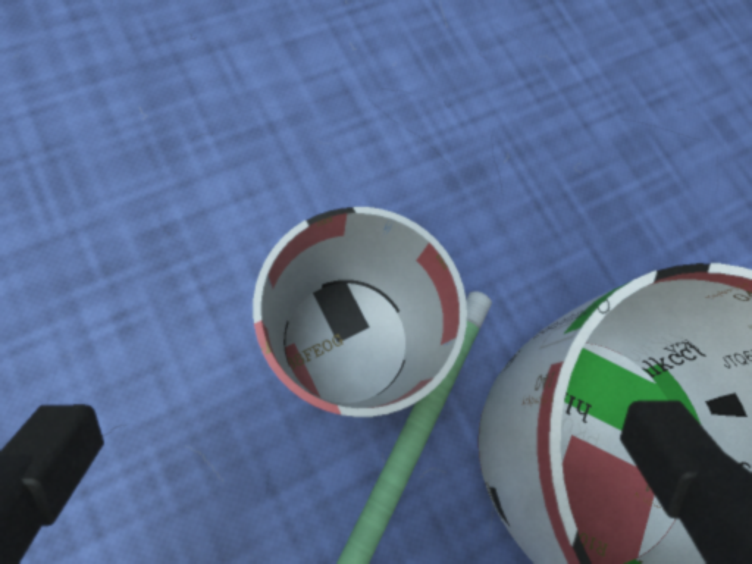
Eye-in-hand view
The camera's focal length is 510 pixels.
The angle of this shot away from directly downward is 17°.
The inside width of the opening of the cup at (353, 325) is 4.8 cm.
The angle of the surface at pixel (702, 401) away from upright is 11°.
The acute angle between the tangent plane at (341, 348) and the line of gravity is 90°.
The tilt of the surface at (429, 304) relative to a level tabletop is 86°.
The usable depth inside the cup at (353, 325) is 5.4 cm.
